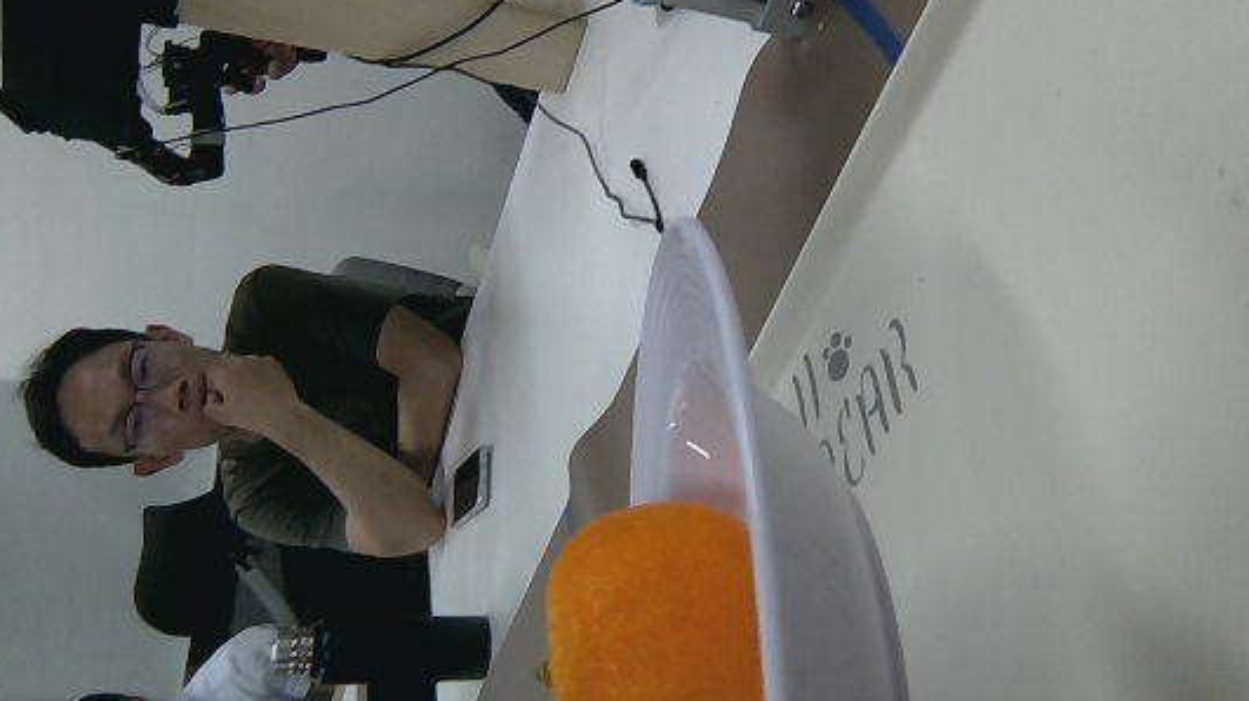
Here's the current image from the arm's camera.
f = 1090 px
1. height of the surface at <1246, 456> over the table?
0 centimetres
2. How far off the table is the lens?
23 centimetres
